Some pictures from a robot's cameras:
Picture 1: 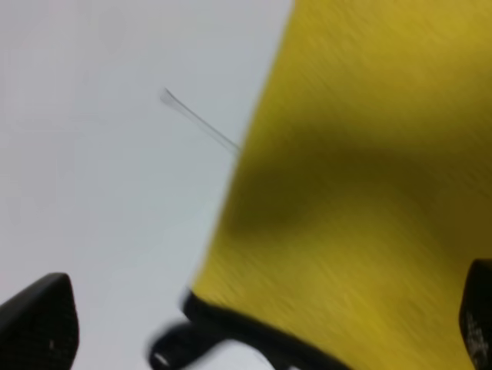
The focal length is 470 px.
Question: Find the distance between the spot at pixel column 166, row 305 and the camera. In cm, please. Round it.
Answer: roughly 21 centimetres

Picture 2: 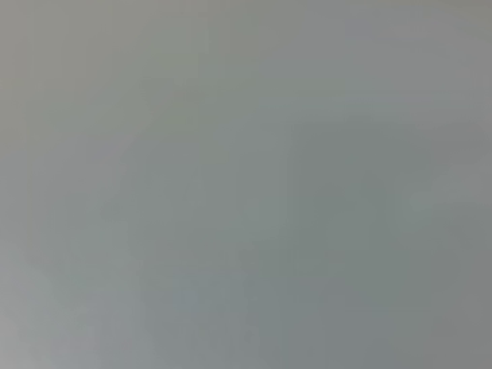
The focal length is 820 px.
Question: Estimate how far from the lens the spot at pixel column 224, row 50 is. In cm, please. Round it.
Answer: roughly 48 centimetres

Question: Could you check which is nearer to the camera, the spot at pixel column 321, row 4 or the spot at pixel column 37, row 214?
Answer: the spot at pixel column 37, row 214

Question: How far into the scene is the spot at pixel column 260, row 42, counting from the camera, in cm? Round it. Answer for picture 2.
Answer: roughly 49 centimetres

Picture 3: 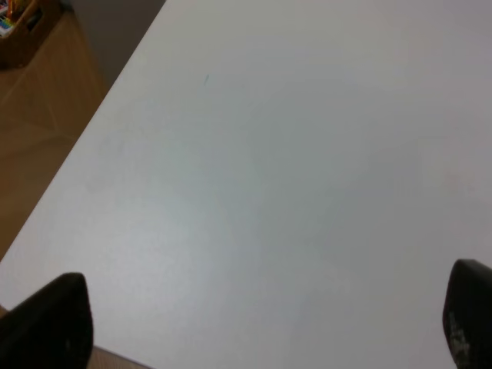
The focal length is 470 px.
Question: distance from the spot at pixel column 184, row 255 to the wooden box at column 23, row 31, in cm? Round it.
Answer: roughly 141 centimetres

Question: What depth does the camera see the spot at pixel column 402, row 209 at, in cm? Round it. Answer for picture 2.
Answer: roughly 42 centimetres

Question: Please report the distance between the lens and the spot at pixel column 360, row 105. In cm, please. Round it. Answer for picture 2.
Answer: roughly 46 centimetres

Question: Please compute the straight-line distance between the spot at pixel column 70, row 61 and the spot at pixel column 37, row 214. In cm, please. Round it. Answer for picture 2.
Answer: roughly 10 centimetres

